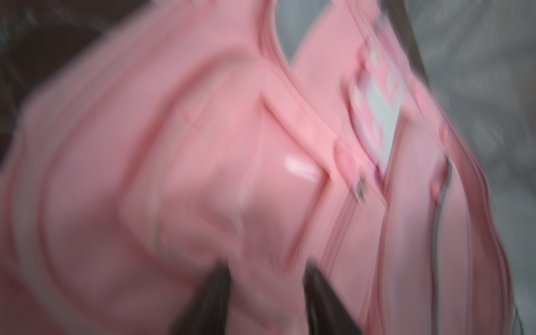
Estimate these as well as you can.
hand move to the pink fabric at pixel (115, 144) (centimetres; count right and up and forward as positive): -6.4, +6.0, +1.3
